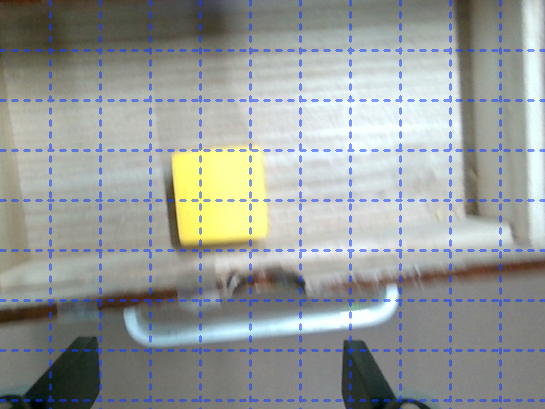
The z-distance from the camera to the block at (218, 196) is 23 cm.
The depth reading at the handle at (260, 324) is 30 cm.
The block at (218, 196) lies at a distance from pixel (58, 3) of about 13 cm.
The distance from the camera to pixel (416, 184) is 29 cm.
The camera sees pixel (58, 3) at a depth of 19 cm.
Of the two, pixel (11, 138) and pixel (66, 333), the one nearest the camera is pixel (11, 138).
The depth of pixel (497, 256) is 24 cm.
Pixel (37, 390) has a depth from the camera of 11 cm.
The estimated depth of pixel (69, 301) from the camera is 22 cm.
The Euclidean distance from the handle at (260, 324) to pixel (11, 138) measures 21 cm.
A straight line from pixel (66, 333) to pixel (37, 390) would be 31 cm long.
